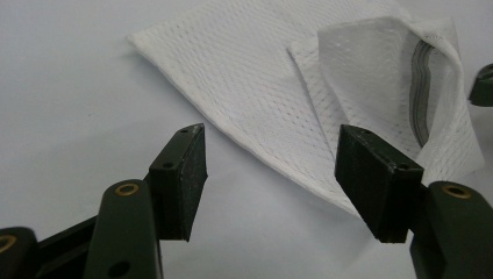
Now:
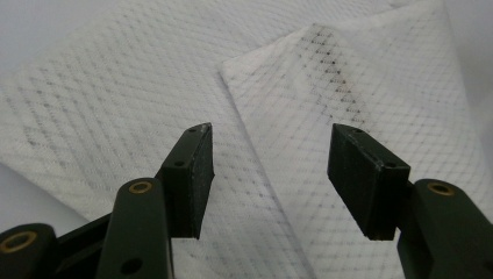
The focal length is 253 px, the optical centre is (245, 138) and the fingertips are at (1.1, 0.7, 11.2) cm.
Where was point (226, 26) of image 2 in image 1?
[290, 18]
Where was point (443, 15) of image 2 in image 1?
[452, 32]
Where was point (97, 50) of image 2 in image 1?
[203, 24]
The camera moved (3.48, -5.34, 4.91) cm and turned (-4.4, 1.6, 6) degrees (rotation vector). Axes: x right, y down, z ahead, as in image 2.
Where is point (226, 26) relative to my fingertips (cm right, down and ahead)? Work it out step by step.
In image 1: (290, 18)
Lens distortion: small
Corrected for the turn = (290, 18) rotated by (4.4, -1.6, -6) degrees = (270, -10)
Disparity in x = 270 - 226 = 44 px
Pixels from centre = 270 - 245 = 25 px
Depth = (focal length × move right - pixels from centre × move ahead) / disparity = (253 × 3.48 - 25 × 4.91) / 44 = (880.44 - 122.75) / 44 = 757.69 / 44 = 17.2 cm
Right of the camera = (x - centre x) × depth / focal length = (226 - 245) × 17.2 / 253 = -1.3 cm
Down from the camera = (y - centre y) × depth / focal length = (26 - 138) × 17.2 / 253 = -7.6 cm
From the fingertips = (right, down, depth) - fingertips = (-1.3, -7.6, 17.2) - (1.1, 0.7, 11.2) = (-2.4, -8.3, 6.0) cm
If I closed now, would that point be between the fingertips? no
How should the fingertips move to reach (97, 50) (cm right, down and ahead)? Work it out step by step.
In image 1: (203, 24)
Lens distortion: small
Corrected for the turn = (203, 24) rotated by (4.4, -1.6, -6) degrees = (181, 5)
Disparity in x = 181 - 97 = 84 px
Pixels from centre = 181 - 245 = -64 px
Depth = (focal length × move right - pixels from centre × move ahead) / disparity = (253 × 3.48 - (-64) × 4.91) / 84 = (880.44 - (-314.24)) / 84 = 1194.68 / 84 = 14.2 cm
Right of the camera = (x - centre x) × depth / focal length = (97 - 245) × 14.2 / 253 = -8.3 cm
Down from the camera = (y - centre y) × depth / focal length = (50 - 138) × 14.2 / 253 = -4.9 cm
From the fingertips = (right, down, depth) - fingertips = (-8.3, -4.9, 14.2) - (1.1, 0.7, 11.2) = (-9.4, -5.6, 3.0) cm
If I closed now, would that point be between the fingertips? no
